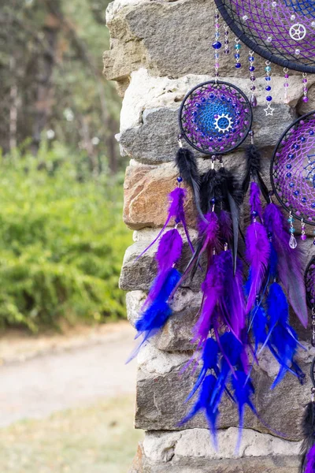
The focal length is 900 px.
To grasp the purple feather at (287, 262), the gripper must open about 28 millimeters.
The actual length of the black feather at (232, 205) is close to 118 millimeters.
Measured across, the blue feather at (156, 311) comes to 29 millimeters.
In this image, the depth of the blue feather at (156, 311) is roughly 1037 millimeters.
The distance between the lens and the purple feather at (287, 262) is 1019 millimeters.
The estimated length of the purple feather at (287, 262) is 145 millimeters.
